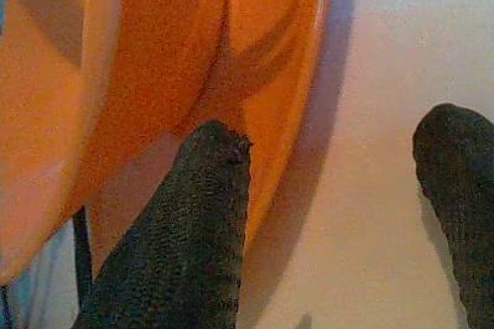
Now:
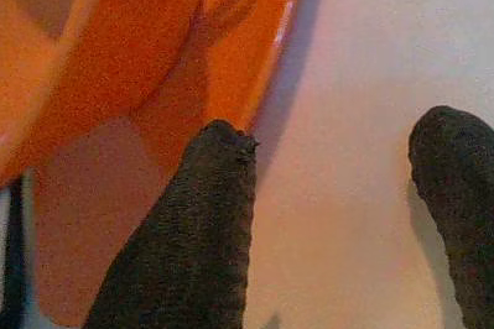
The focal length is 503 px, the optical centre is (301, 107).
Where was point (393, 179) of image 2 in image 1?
hidden
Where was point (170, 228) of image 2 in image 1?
on the gripper
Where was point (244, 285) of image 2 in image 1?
on the gripper
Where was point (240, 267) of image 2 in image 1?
on the gripper
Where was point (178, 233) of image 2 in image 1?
on the gripper
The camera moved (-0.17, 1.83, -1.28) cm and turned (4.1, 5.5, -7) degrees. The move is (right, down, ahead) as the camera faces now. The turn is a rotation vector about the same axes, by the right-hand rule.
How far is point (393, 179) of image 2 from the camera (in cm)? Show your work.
Match in image 1: hidden, so can't triangulate
Depth by eye ~ 11.2 cm
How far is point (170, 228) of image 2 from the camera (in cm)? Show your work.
Match in image 1: it moves with the camera, so can't triangulate
Depth by eye ~ 6.8 cm
